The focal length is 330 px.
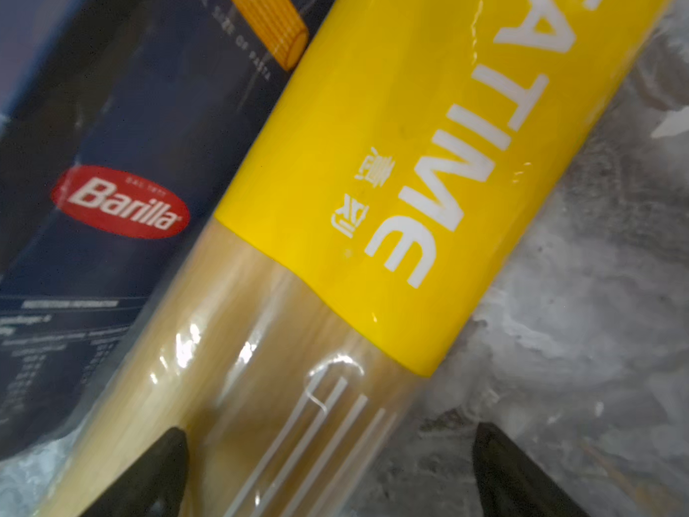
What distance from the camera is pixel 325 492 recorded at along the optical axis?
0.082 meters

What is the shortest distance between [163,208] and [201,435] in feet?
0.186

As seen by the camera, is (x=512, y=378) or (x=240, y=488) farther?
(x=512, y=378)

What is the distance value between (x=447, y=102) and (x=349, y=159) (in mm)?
25

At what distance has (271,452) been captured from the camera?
77 millimetres

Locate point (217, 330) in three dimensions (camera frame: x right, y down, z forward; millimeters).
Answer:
(-31, 16, 80)

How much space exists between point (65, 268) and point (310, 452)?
0.234 ft

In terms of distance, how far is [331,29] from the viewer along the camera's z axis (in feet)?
0.282

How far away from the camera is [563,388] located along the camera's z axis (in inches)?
3.88

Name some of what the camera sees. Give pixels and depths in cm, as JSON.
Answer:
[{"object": "yellow bag", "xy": [389, 169], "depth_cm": 7.5}]

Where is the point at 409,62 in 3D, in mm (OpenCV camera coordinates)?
(15, -42, 77)

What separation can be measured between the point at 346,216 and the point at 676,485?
0.360ft

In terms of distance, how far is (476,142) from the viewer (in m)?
0.075

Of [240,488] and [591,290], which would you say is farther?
[591,290]

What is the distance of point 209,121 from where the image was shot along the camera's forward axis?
0.288 ft

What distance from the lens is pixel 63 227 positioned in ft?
0.231

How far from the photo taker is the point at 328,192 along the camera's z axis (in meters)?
0.077
